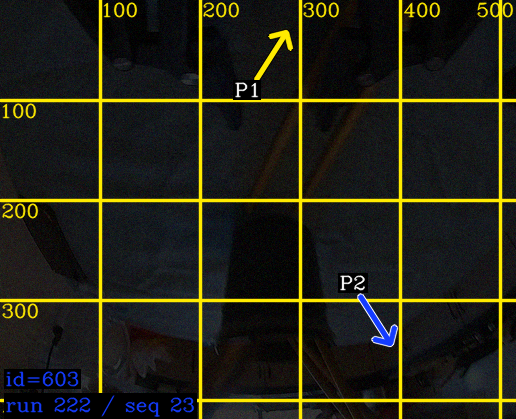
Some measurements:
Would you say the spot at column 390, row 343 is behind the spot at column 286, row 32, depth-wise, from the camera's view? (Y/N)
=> Y
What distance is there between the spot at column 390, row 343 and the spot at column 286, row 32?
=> about 1.57 m
